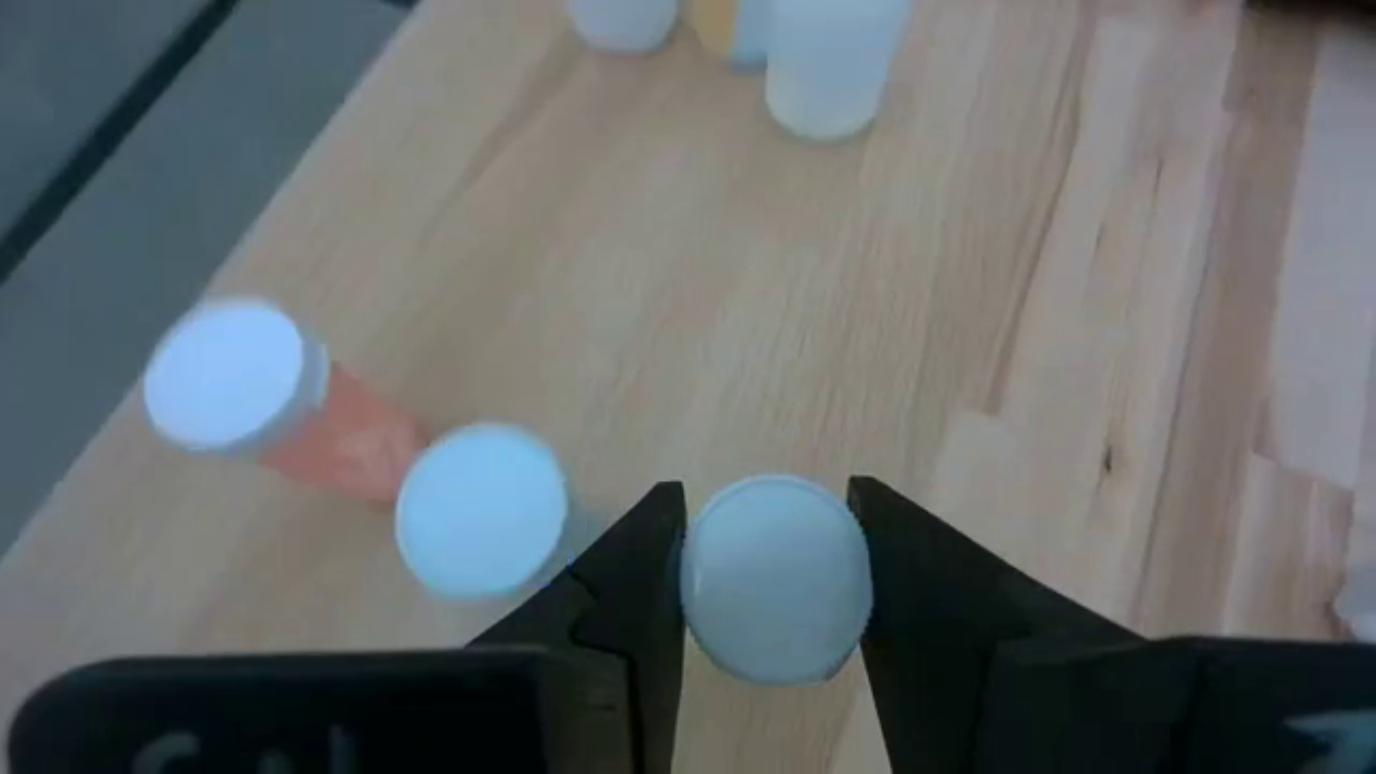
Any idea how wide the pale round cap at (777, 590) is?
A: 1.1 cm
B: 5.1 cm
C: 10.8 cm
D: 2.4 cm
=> D: 2.4 cm
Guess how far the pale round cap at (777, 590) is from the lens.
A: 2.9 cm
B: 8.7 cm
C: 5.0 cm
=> B: 8.7 cm
